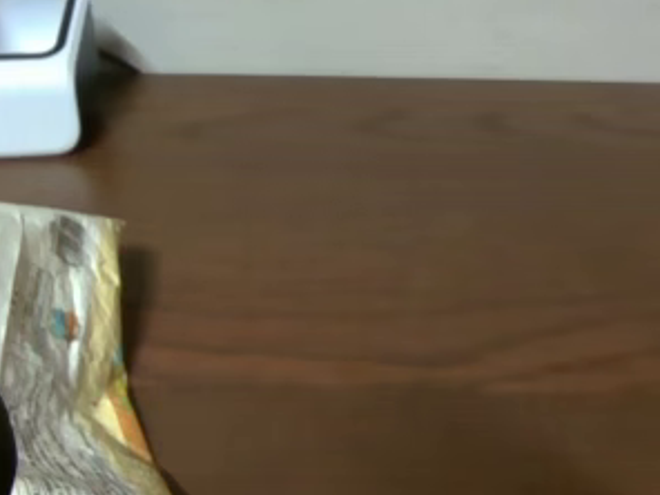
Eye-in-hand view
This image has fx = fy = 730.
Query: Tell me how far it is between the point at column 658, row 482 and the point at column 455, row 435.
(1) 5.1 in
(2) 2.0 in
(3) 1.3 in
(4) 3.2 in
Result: (4)
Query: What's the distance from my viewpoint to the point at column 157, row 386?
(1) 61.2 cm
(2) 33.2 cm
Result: (2)
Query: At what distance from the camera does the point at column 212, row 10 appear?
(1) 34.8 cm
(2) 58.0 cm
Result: (2)
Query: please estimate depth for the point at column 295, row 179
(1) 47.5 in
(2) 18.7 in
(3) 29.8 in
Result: (2)
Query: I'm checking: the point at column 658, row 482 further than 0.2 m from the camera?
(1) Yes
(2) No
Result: (1)
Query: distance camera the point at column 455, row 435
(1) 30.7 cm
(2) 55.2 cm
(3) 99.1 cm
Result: (1)
